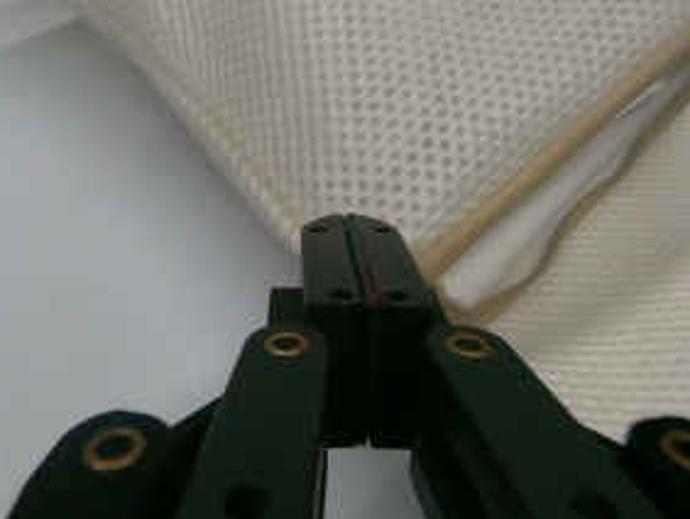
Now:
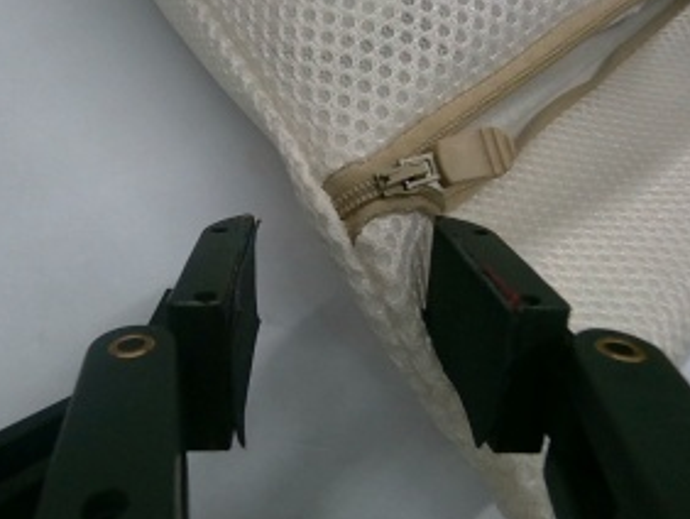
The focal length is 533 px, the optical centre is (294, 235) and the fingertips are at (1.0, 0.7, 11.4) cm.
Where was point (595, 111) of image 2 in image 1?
[627, 201]
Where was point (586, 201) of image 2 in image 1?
[626, 296]
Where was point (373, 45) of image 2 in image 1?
[400, 170]
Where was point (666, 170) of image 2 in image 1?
out of view
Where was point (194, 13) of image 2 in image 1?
[229, 160]
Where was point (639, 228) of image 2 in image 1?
[686, 318]
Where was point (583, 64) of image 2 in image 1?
[608, 155]
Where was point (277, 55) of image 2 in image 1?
[305, 187]
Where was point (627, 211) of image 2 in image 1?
[671, 301]
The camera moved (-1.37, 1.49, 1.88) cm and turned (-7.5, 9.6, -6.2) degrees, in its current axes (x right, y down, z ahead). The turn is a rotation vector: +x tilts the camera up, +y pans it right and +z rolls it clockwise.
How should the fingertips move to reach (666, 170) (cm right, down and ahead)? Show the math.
Match in image 1: out of view, so can't triangulate
Depth by eye ≈ 16.5 cm
Right of the camera ≈ 11.7 cm
Down from the camera ≈ -2.1 cm
From the fingertips = (right, down, depth) - fingertips = (11.7, -2.1, 16.5) - (1.0, 0.7, 11.4) = (10.7, -2.8, 5.1) cm
Between the fingers? no
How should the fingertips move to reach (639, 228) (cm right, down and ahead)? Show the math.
Match in image 1: (686, 318)
Lens distortion: small
With the camera's turn undone = (686, 318) rotated by (7.5, -9.6, 6.2) degrees = (552, 276)
Shift in x = 552 - 639 = -87 px
Pixels from centre = 552 - 294 = 258 px
Depth = (focal length * move right - pixels from centre * move ahead) / shift = (533 * (-1.37) - 258 * 1.88) / (-87) = (-730.21 - 485.04) / (-87) = -1215.25 / (-87) = 14.0 cm
Right of the camera = (x - centre x) * depth / focal length = (639 - 294) * 14.0 / 533 = 9.1 cm
Down from the camera = (y - centre y) * depth / focal length = (228 - 235) * 14.0 / 533 = -0.2 cm
From the fingertips = (right, down, depth) - fingertips = (9.1, -0.2, 14.0) - (1.0, 0.7, 11.4) = (8.1, -0.9, 2.6) cm
Between the fingers? no
